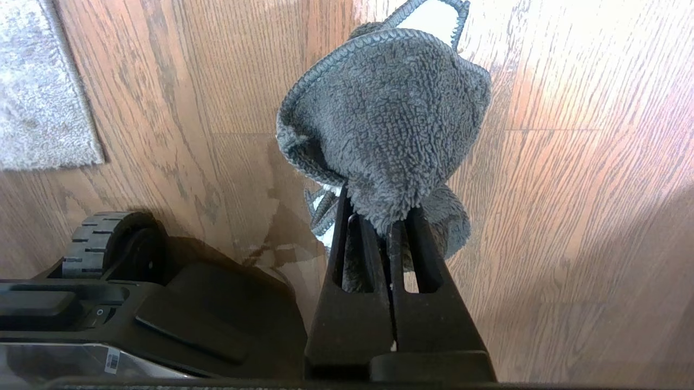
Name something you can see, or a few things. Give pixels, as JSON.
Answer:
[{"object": "cloth", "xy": [385, 124]}]

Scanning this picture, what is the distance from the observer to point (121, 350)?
0.938 ft

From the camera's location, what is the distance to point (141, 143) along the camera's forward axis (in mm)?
466

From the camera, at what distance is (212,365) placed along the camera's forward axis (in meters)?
0.322

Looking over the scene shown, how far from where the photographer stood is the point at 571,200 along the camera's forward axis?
1.627 ft

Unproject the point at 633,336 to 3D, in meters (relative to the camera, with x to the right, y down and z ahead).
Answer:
(0.519, 0.267, 0.620)

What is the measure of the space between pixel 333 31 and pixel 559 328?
0.629 metres

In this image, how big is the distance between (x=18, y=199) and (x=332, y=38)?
1.688 feet

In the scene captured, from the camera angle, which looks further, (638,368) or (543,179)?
(638,368)

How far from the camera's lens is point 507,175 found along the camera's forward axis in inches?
18.99

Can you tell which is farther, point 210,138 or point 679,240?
point 679,240

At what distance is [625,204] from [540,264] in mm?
145

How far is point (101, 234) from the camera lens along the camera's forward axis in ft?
1.395

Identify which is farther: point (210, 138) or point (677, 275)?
point (677, 275)

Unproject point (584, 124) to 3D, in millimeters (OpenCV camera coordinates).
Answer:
(304, -83, 442)

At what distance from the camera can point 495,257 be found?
55.2cm

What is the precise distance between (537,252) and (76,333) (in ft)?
1.924

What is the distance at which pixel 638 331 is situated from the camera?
2.011ft
